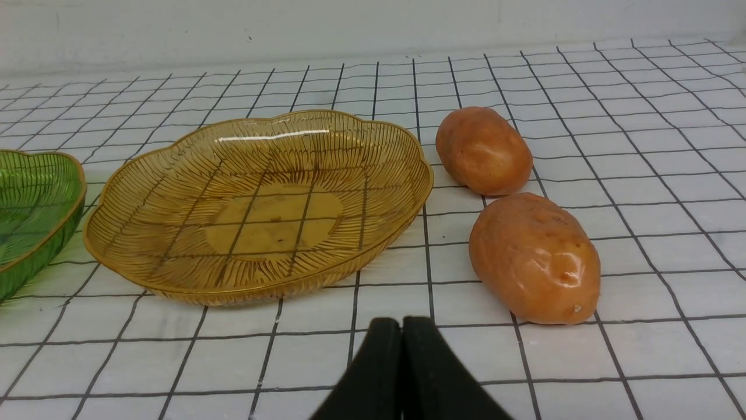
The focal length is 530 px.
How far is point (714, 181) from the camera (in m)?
0.425
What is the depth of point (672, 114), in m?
0.526
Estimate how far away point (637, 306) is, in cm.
32.1
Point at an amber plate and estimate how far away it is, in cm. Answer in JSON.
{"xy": [260, 205], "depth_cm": 44.2}
